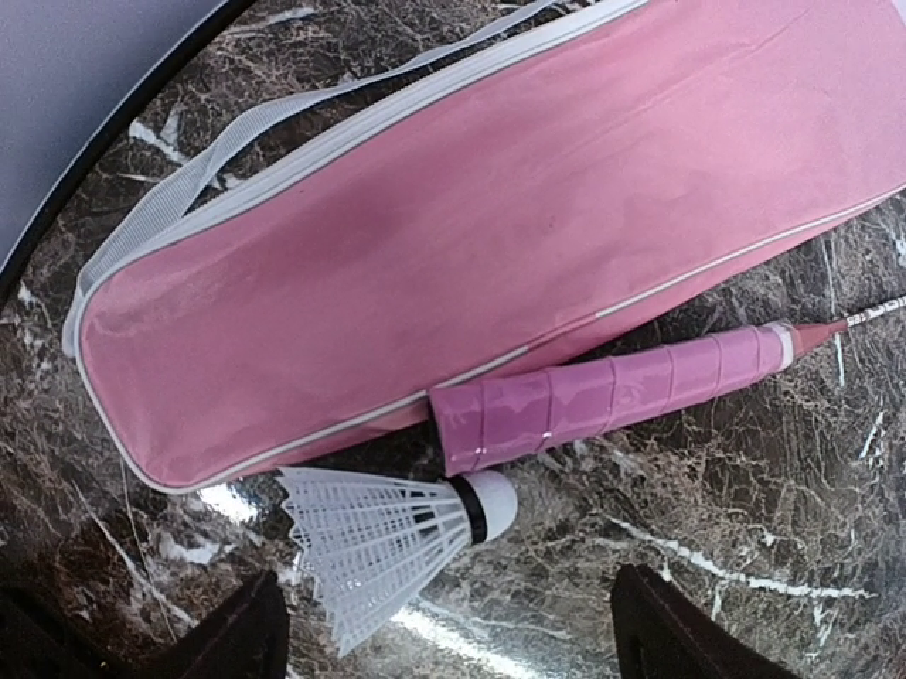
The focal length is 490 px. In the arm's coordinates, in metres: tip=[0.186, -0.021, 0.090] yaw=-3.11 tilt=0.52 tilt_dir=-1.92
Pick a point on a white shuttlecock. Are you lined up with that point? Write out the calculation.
White shuttlecock: at (375, 536)
Going straight down, the gripper lands at: (418, 528)
Gap right in the image: about -0.013 m
Gap up in the image: about -0.002 m
Image right, in the arm's axes = (cos(yaw), sin(yaw)) = (cos(-3.11), sin(-3.11)) = (-1.000, -0.032)
Image up, in the arm's axes = (-sin(yaw), cos(yaw)) = (0.032, -1.000)
Move = gap right * image right + gap up * image up = -0.013 * (-1.000, -0.032) + (-0.002) * (0.032, -1.000) = (0.013, 0.002) m
Goal = tip + move = (0.186, -0.021) + (0.013, 0.002) = (0.199, -0.019) m
Length of the move = sqrt(0.013^2 + 0.002^2) = 0.013 m
Lined up (within 0.02 m)? 0.013 < 0.02, so yes
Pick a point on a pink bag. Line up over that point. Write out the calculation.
Pink bag: at (576, 177)
Going straight down, the gripper lands at: (418, 528)
Gap right in the image: about 0.071 m
Gap up in the image: about 0.125 m
Image right, in the arm's axes = (cos(yaw), sin(yaw)) = (cos(-3.11), sin(-3.11)) = (-1.000, -0.032)
Image up, in the arm's axes = (-sin(yaw), cos(yaw)) = (0.032, -1.000)
Move = gap right * image right + gap up * image up = 0.071 * (-1.000, -0.032) + 0.125 * (0.032, -1.000) = (-0.067, -0.127) m
Goal = tip + move = (0.186, -0.021) + (-0.067, -0.127) = (0.119, -0.148) m
Length of the move = sqrt((-0.067)^2 + (-0.127)^2) = 0.144 m
Lined up to begin with (within 0.02 m)? 0.144 >= 0.02, so no
